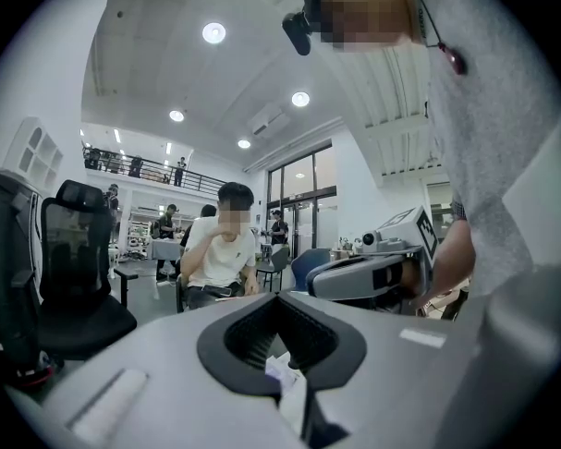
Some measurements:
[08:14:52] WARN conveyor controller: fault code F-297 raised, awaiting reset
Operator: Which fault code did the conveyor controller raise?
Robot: F-297
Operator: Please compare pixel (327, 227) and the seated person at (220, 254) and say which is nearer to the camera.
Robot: the seated person at (220, 254)
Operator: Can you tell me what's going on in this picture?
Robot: A wide-angle view from a gripper shows a bright, white-walled workspace with a person in a white T-shirt sitting down, someone in grey close by on the right, an empty black chair on the left, and other people in the background.
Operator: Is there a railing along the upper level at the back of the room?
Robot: Yes, a dark railing runs along the upper level.
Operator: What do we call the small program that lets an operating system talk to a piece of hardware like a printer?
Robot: A device driver
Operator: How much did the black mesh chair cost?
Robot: The photo can't tell me what the chair cost.
